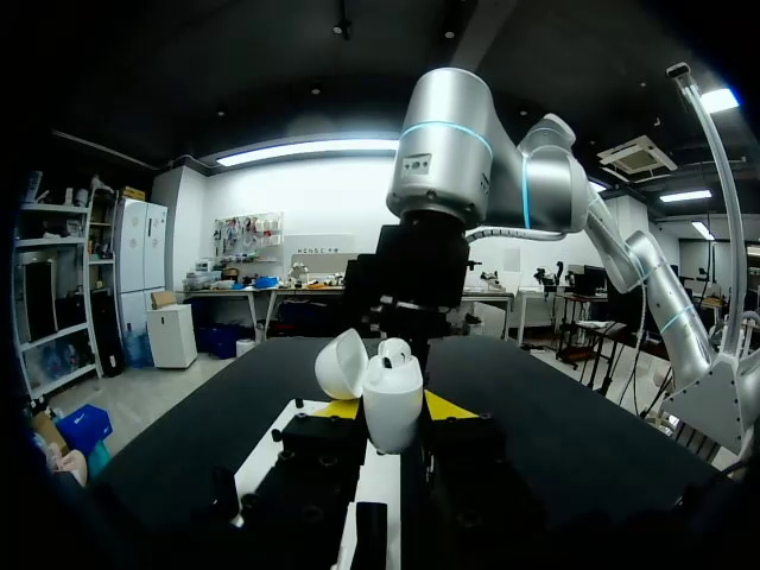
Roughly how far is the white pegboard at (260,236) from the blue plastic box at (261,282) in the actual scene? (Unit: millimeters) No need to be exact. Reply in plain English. ~738 millimetres
